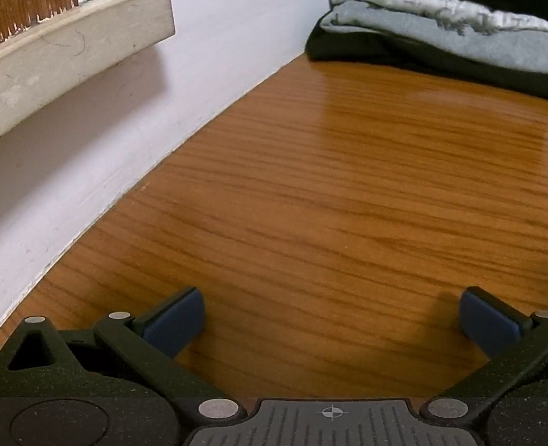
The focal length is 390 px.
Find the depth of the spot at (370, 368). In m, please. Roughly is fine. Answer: Seen from the camera, the spot at (370, 368) lies at a depth of 0.14 metres.
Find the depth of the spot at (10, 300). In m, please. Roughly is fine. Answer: Seen from the camera, the spot at (10, 300) lies at a depth of 0.17 metres.
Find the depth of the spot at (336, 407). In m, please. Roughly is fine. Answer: Seen from the camera, the spot at (336, 407) lies at a depth of 0.06 metres.
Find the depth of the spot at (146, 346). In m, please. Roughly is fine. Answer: Seen from the camera, the spot at (146, 346) lies at a depth of 0.09 metres.
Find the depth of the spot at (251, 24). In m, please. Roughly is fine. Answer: Seen from the camera, the spot at (251, 24) lies at a depth of 0.31 metres.
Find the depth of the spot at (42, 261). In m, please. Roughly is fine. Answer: Seen from the camera, the spot at (42, 261) lies at a depth of 0.19 metres.
